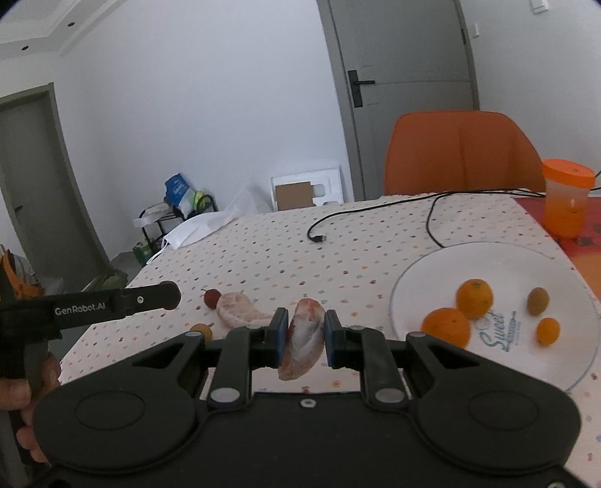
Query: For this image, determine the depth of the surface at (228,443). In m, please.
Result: approximately 0.04 m
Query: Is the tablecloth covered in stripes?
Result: No, it has small spots.
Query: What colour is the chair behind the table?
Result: The chair is orange.
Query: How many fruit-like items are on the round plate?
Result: There are four fruit-like items on the plate.
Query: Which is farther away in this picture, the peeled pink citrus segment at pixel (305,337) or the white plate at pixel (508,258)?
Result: the white plate
